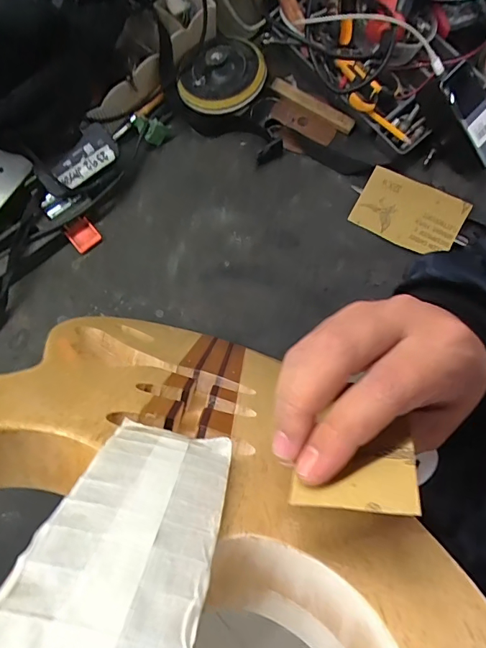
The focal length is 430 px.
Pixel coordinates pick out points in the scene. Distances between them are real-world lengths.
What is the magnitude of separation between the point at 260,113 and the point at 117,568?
615 mm

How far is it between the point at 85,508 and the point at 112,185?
1.628 feet

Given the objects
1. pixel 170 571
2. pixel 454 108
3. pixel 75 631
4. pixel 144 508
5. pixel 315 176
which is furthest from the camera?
pixel 315 176

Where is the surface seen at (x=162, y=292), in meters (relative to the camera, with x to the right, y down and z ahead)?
(-0.106, -0.042, 0.574)

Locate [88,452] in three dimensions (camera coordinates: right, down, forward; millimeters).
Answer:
(-77, 65, 216)

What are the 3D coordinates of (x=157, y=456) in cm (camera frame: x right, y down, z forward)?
(-3.9, 6.1, 20.0)

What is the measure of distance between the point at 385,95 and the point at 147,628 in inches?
25.19

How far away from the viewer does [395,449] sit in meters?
0.173

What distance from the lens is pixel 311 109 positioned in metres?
0.611

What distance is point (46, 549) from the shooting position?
0.130 m

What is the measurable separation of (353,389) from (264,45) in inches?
23.65

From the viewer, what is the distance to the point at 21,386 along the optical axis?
0.858 feet

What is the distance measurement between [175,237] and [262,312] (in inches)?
6.19

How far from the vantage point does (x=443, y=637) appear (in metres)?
0.145

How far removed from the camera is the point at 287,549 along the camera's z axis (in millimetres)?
172

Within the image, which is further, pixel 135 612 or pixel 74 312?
pixel 74 312

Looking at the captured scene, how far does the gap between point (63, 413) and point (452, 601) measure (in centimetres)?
20.2

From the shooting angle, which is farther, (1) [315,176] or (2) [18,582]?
(1) [315,176]

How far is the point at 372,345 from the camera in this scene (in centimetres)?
17.2

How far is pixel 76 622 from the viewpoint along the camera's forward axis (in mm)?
109

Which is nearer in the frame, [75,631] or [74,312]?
[75,631]

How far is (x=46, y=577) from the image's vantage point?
0.121 metres

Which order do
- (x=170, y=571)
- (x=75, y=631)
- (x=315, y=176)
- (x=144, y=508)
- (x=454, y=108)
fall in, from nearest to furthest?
(x=75, y=631) < (x=170, y=571) < (x=144, y=508) < (x=454, y=108) < (x=315, y=176)
